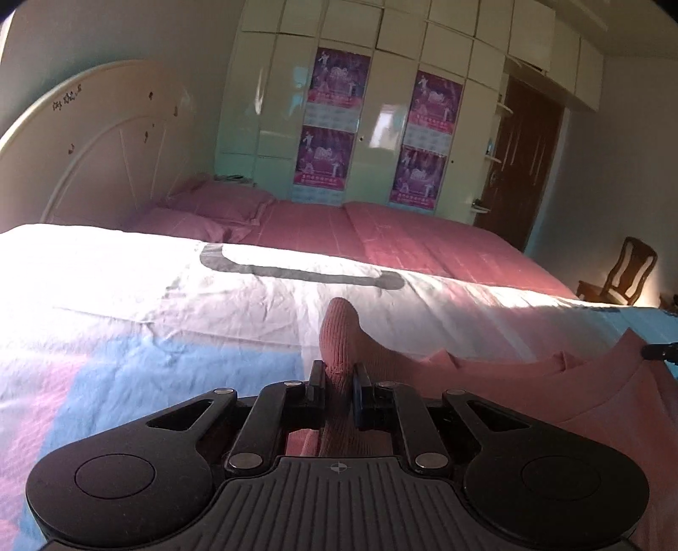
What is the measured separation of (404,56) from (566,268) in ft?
8.246

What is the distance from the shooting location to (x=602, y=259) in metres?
2.216

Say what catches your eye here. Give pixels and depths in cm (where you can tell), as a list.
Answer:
- pink sweater (530, 382)
- purple posters (335, 112): 195.3 cm

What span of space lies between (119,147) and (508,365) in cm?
112.6

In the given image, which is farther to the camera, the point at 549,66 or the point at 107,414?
the point at 549,66

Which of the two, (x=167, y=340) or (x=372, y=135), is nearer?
(x=167, y=340)

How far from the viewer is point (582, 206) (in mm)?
2428

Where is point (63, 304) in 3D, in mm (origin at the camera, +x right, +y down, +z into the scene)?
(-243, 4, 206)

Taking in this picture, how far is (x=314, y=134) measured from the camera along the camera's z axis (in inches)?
79.54

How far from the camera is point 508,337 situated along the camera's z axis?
320mm

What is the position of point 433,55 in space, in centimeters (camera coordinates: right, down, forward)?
(69.6, -177.7, 175.0)

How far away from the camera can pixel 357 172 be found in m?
2.196

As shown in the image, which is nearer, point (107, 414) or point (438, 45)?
point (107, 414)

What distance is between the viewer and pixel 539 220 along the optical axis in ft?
9.813

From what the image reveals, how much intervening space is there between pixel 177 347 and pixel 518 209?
3.525 metres

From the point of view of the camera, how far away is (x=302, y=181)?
7.153 ft

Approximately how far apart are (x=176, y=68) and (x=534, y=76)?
2.880m

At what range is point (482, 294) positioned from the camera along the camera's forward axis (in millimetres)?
405
